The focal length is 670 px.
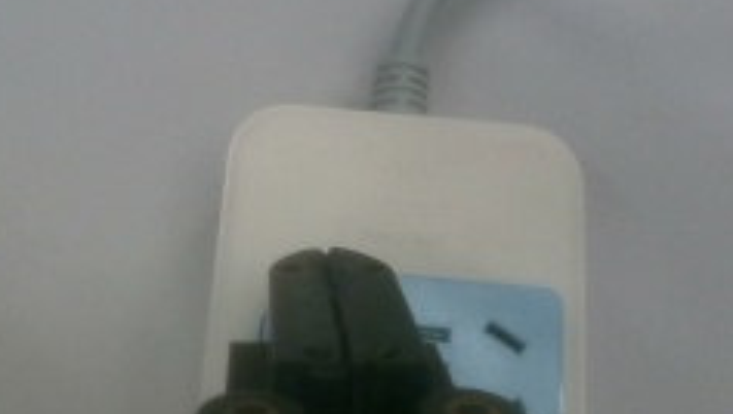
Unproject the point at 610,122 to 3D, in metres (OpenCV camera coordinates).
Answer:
(0.060, -0.021, 0.181)

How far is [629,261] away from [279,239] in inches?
3.50

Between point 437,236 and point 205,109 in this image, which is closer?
point 437,236

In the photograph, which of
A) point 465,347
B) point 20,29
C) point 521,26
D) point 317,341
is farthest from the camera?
point 521,26

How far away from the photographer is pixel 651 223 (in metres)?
0.17

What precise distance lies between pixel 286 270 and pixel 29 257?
0.278 ft

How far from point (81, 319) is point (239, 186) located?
5.2 cm

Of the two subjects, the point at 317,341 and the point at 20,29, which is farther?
the point at 20,29

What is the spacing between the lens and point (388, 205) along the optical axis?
0.13m

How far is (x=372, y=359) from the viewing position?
0.08 m

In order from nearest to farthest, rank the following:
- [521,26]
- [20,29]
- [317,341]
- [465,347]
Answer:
[317,341] < [465,347] < [20,29] < [521,26]

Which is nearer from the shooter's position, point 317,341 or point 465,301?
point 317,341

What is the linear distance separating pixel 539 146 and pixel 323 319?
0.07 metres

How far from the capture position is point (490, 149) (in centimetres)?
14.1

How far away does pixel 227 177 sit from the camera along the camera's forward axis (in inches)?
5.20

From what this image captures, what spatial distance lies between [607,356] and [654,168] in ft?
0.16

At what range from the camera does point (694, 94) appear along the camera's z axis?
0.19 meters

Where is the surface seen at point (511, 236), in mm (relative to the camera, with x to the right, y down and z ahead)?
(27, 6, 136)

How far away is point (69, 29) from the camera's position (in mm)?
166

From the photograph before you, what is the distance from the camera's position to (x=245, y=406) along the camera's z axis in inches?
2.76

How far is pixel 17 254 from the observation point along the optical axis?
148mm

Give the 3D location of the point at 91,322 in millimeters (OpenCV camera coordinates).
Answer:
(-63, 27, 146)

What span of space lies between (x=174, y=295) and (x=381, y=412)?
3.46 inches
